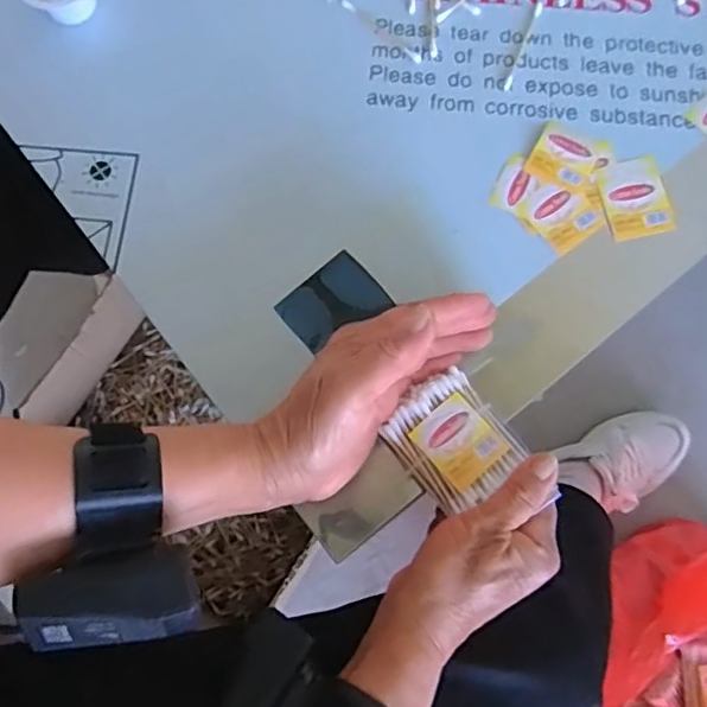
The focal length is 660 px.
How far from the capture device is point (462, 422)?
14.64 inches

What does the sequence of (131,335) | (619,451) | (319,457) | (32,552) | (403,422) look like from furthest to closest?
(131,335)
(619,451)
(403,422)
(319,457)
(32,552)

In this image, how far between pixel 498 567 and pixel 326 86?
1.063 ft

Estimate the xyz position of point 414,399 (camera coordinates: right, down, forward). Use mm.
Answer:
(35, 26, 380)

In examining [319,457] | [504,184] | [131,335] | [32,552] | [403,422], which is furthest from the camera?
[131,335]

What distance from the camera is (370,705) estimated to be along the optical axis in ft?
0.979

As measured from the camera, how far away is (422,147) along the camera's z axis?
17.13 inches

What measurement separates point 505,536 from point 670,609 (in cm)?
31.7

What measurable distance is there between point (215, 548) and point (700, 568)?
1.604ft

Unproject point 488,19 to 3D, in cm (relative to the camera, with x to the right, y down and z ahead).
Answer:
(9.3, -23.0, 45.5)

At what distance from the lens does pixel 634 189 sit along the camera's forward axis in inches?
16.62

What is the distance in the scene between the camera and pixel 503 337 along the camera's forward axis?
0.404m

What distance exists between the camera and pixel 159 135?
0.448m

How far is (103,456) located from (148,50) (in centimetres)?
32.4

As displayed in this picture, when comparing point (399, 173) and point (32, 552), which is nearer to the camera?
point (32, 552)

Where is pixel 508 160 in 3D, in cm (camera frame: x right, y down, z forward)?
(10.1, -12.5, 43.0)

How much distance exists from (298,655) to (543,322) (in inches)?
9.27

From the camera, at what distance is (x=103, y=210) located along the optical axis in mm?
432

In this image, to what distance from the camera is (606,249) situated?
0.416 metres

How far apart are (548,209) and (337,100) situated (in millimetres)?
158

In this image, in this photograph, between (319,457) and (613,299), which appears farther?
(613,299)

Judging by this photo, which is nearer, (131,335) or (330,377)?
(330,377)

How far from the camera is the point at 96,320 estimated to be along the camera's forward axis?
773 millimetres
